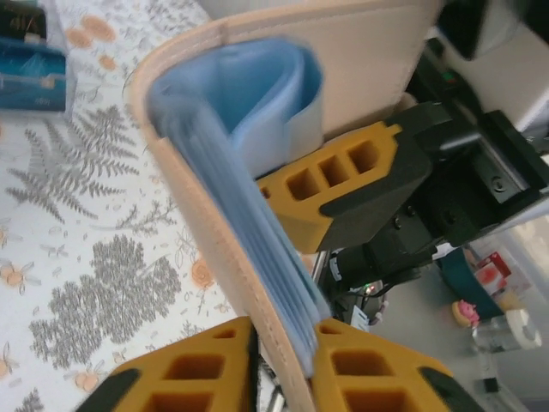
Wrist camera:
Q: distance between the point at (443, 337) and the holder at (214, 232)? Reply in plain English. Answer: Straight-line distance, the point at (443, 337) to the holder at (214, 232): 29.3 in.
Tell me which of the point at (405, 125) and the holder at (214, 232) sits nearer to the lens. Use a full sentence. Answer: Checking the point at (405, 125) against the holder at (214, 232), the one with less depth is the holder at (214, 232).
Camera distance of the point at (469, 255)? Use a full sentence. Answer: The point at (469, 255) sits 30.6 in from the camera.
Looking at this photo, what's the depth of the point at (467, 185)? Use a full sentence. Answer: The distance from the camera to the point at (467, 185) is 5.1 in.
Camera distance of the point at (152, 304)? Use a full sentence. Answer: The point at (152, 304) is at a depth of 12.2 in.
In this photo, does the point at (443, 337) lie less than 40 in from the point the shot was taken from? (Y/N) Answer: Y
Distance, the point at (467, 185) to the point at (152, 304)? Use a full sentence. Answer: The point at (467, 185) and the point at (152, 304) sit about 10.9 in from each other.
